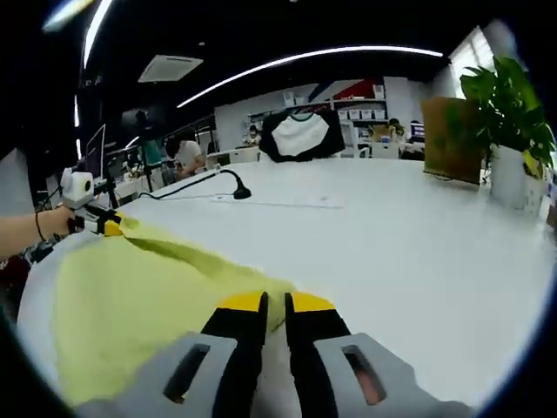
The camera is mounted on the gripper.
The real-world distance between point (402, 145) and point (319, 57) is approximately 2.86 m.
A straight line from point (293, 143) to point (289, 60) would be 3.23 m long.
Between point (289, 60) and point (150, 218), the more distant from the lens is point (289, 60).
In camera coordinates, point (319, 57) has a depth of 3.02 m.
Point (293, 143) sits 0.91 m from the camera.
